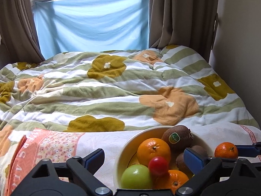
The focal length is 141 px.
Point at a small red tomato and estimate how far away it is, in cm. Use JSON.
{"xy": [157, 166], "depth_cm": 19.8}
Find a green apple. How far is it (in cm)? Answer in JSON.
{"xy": [137, 177], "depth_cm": 19.4}
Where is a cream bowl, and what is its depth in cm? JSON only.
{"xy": [125, 153], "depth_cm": 25.2}
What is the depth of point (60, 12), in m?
0.872
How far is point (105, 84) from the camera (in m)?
0.733
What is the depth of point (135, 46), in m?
1.266
